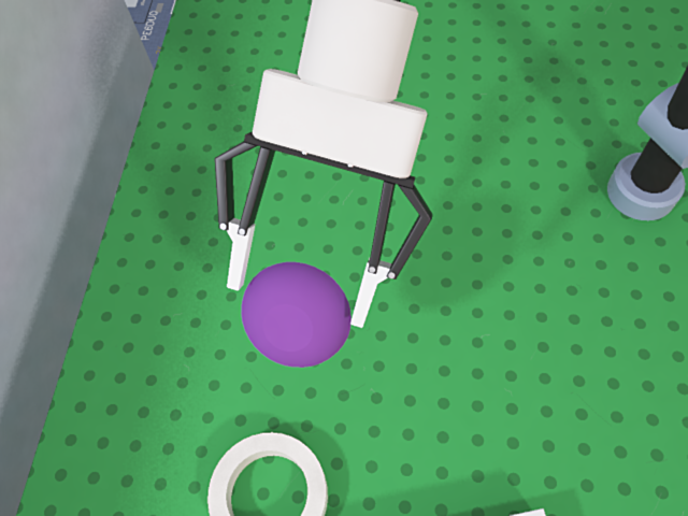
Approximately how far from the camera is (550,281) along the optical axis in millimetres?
703

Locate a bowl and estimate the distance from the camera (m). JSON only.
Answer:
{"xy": [296, 314], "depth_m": 0.495}

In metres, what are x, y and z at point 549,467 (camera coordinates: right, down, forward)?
(0.196, 0.199, 0.612)

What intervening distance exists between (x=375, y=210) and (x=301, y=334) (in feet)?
0.956

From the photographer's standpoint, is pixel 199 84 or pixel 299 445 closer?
pixel 299 445

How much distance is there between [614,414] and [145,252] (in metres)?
0.534

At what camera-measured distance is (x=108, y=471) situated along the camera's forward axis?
63.1cm

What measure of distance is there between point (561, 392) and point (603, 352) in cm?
6.5

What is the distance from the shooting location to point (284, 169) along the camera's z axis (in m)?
0.793

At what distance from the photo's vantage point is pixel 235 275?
1.642 feet

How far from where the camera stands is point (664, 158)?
25.89 inches

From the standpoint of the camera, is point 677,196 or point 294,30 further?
point 294,30

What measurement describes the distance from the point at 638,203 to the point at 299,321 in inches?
16.91

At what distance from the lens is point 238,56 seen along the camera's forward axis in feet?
2.910

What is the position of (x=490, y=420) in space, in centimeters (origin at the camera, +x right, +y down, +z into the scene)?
(14.5, 16.1, 63.5)

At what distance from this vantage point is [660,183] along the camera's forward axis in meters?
0.691

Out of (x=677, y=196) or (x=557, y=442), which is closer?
(x=557, y=442)

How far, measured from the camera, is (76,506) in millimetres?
617
